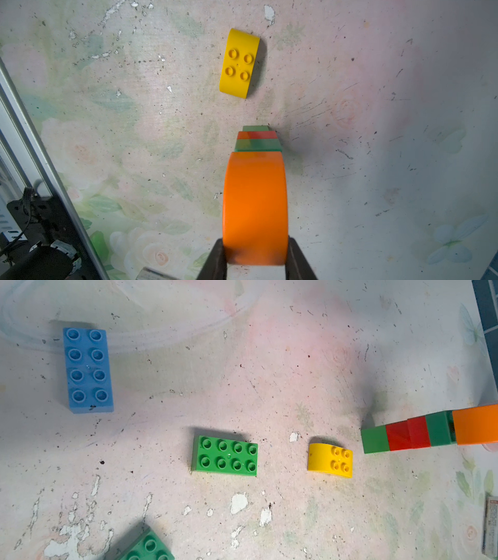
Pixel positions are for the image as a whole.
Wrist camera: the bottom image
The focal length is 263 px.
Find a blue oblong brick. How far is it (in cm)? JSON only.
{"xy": [86, 370], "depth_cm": 21.6}
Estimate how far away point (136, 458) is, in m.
0.241
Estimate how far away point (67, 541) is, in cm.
21.1
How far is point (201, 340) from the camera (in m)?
0.284
